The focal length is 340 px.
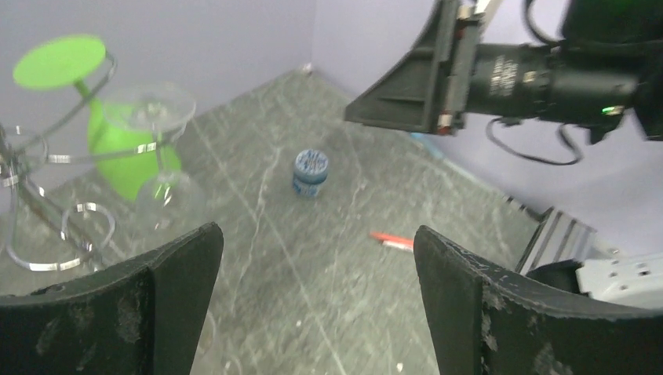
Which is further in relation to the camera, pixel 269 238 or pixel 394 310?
pixel 269 238

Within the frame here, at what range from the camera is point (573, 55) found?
234 mm

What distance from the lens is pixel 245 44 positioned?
74.9cm

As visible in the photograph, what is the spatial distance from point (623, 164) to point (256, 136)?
698mm

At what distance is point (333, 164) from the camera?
72.1 cm

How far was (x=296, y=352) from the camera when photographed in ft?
1.581

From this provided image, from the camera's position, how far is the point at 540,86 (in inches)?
9.60

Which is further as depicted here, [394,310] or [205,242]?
[394,310]

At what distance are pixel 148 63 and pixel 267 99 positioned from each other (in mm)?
281

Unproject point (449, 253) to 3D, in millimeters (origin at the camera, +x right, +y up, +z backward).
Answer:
(37, -21, -106)

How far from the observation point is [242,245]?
0.577m

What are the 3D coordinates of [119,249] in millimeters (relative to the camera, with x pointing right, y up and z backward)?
(-344, -100, -544)

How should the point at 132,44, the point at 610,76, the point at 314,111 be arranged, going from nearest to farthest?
the point at 610,76 → the point at 132,44 → the point at 314,111

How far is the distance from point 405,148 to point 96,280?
2.438 feet

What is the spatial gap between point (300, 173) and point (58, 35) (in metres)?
0.411

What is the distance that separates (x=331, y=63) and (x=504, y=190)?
1.775 feet

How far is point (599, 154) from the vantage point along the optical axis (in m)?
0.602

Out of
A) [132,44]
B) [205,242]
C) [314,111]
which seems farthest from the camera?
[314,111]

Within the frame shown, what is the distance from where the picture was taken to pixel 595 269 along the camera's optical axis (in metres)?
0.421

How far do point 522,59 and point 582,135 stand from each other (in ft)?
1.553

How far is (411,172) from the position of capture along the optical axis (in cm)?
73.5

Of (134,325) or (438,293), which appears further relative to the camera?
(438,293)

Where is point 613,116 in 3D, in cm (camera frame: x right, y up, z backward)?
(20.0, 5.0, -23.7)
